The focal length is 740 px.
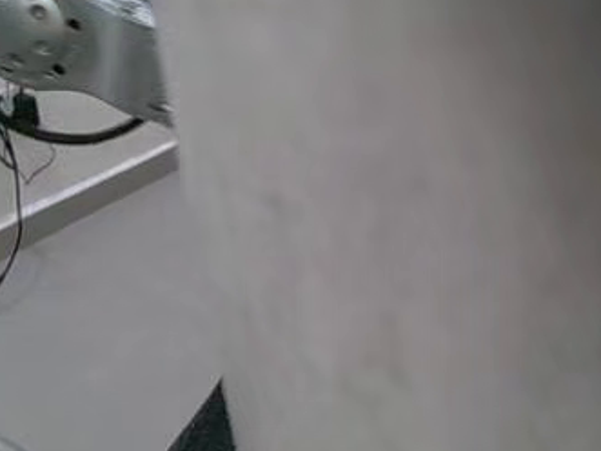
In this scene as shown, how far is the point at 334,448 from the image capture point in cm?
6.2

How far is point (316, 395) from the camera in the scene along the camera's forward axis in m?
0.06

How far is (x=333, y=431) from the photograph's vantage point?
0.06 meters

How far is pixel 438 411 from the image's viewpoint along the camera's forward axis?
5.7 cm

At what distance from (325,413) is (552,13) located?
0.04 meters

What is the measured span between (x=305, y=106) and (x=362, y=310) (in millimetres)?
16

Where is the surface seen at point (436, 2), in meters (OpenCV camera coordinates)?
(0.009, -0.015, 0.050)

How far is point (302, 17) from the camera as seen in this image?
0.05m

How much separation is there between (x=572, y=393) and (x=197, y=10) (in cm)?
4.1

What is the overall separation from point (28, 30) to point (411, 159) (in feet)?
0.95

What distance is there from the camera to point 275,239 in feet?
0.20

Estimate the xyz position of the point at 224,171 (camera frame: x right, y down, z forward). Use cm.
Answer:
(-0.6, -0.4, 6.1)

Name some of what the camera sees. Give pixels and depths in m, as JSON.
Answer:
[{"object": "upright table leg", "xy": [560, 210], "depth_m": 0.050}]

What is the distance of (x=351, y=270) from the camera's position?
5.7 cm

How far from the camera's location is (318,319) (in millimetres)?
59
